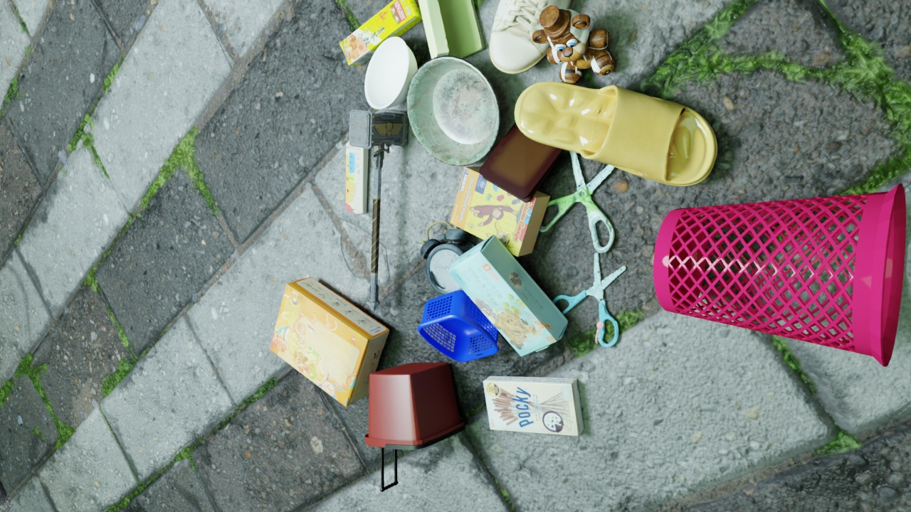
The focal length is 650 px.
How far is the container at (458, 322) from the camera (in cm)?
99.0
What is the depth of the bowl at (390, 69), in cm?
99.5
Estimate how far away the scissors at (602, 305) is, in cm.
92.7
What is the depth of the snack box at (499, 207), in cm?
94.7
